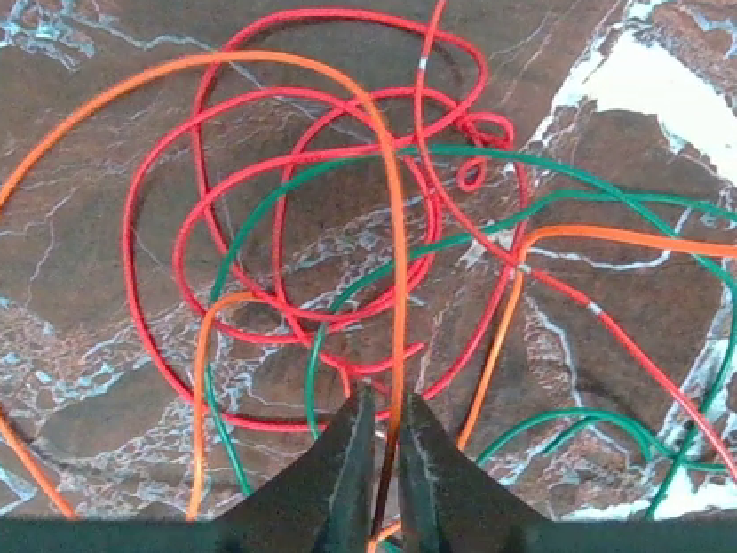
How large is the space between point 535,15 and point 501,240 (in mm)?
56

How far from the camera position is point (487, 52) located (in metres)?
0.174

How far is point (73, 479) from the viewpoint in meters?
0.178

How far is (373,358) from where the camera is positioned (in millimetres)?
178

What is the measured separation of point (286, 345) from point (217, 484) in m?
0.041

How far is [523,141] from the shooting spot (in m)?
0.176

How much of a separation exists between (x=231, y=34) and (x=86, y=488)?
12.0cm

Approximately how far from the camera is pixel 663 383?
0.180 m

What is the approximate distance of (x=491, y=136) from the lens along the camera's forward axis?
0.569ft

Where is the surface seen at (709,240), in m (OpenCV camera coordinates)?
(0.089, -0.009, 0.179)

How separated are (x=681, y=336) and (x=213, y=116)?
0.132 meters

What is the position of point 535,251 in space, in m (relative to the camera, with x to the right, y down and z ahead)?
(0.043, -0.006, 0.178)

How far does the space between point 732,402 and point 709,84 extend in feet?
0.274

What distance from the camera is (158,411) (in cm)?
17.7

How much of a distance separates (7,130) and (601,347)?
6.21 inches

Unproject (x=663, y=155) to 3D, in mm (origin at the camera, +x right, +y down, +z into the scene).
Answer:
(75, -31, 177)

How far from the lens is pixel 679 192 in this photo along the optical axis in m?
0.178

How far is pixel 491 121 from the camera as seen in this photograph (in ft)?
0.546
